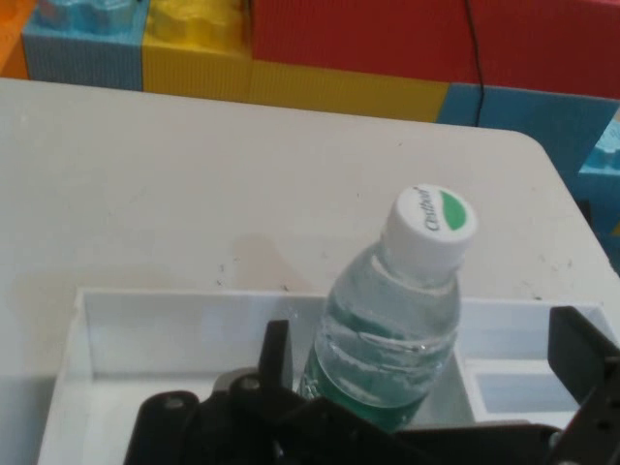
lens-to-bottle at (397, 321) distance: 0.234 metres
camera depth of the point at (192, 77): 0.839 metres
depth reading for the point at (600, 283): 0.491 metres
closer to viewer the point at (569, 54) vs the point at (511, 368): the point at (511, 368)
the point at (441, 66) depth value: 0.872 metres
